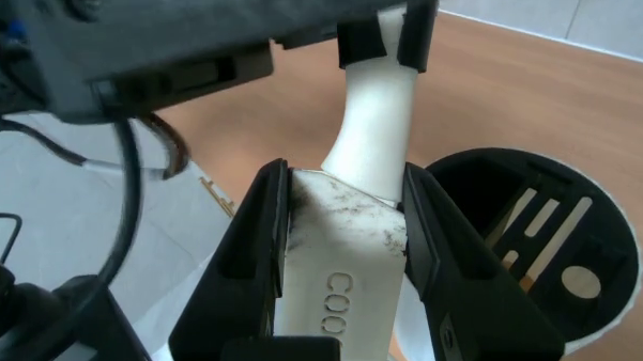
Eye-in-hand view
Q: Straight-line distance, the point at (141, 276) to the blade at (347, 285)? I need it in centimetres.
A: 133.5 centimetres
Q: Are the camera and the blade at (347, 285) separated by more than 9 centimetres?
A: yep
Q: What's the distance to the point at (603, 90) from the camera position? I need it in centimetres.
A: 56.6 centimetres
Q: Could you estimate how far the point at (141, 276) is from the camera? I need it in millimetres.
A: 1248 millimetres
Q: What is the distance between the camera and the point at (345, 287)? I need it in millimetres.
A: 129 millimetres
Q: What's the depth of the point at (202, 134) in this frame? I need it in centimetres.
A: 73.6 centimetres
